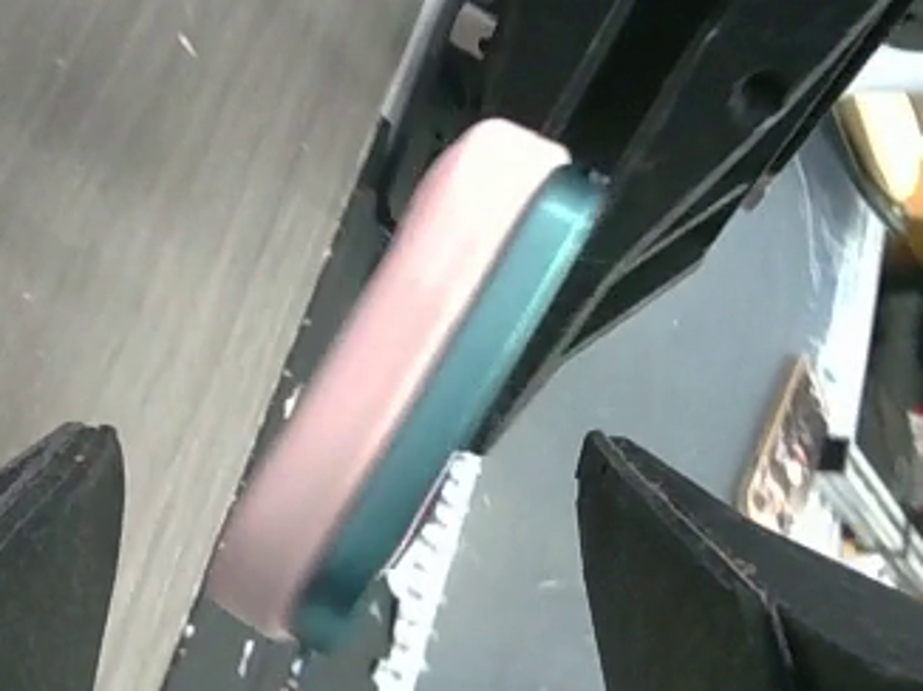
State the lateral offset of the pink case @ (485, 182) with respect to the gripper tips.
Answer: Right by 1.7 cm.
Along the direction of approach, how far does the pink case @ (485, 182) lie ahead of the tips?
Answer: 1.7 cm.
